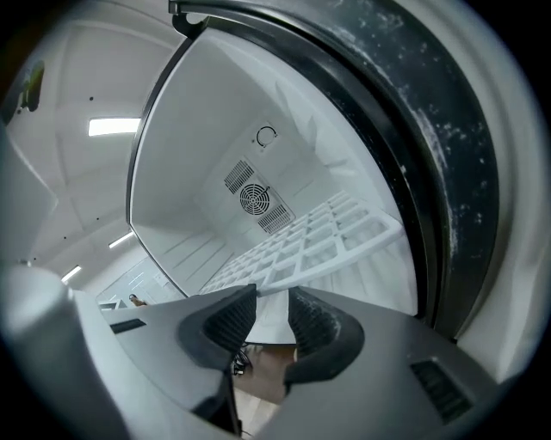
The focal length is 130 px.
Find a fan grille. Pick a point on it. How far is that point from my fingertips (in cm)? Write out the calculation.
Where the fingertips would meet: pixel (265, 281), depth ~ 10.7 cm
Fan grille: pixel (252, 199), depth ~ 32.2 cm
Ahead = object depth - fingertip depth = 32.2 - 10.7 = 21.5 cm
Right of the fingertips ~ -4.6 cm
Down from the fingertips ~ -10.5 cm
Distance = sqrt(ahead**2 + right**2 + down**2) = sqrt(21.5**2 + (-4.6)**2 + (-10.5)**2) = 24.4 cm
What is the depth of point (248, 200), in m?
0.33
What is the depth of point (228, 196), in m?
0.34
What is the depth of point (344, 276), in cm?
24.8
